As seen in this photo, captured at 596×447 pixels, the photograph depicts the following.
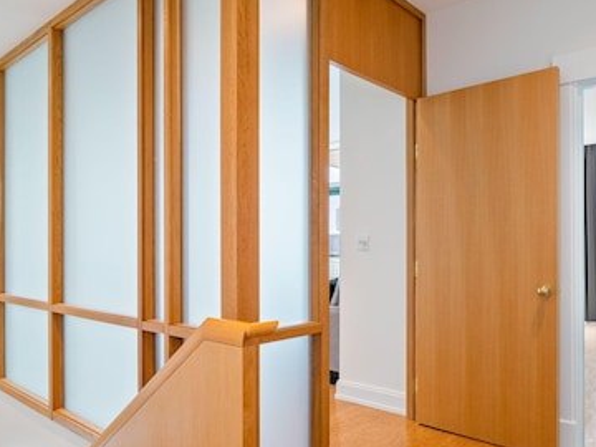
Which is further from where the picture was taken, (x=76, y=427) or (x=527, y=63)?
(x=76, y=427)

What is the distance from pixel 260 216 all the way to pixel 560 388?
5.82ft

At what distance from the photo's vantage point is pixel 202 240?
2401 millimetres

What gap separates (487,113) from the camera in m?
2.67

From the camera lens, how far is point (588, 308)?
676cm

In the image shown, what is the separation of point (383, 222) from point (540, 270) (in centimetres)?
115

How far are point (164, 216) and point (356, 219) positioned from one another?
1415 mm

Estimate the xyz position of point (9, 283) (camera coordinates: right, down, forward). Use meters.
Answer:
(-2.31, 0.51, 4.37)

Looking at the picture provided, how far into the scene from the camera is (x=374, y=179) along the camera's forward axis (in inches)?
133

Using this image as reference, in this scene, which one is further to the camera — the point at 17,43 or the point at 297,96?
the point at 17,43

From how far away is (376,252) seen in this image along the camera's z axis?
11.0 feet

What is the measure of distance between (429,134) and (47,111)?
261cm

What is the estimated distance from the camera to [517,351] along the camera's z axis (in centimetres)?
246

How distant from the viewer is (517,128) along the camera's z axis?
253 centimetres

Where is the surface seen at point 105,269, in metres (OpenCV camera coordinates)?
(-1.11, 0.28, 3.08)

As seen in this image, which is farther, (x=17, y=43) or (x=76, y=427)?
(x=17, y=43)

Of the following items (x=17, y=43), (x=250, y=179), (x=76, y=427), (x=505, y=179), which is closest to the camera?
(x=250, y=179)

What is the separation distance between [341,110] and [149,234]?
5.29 feet

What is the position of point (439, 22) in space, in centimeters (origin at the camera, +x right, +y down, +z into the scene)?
(88, -122, 312)

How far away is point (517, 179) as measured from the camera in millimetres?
2514

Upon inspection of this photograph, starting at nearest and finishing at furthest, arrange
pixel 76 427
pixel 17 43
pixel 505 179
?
pixel 505 179, pixel 76 427, pixel 17 43

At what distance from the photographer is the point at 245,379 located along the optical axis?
1598mm

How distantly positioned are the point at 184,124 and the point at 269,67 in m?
0.51
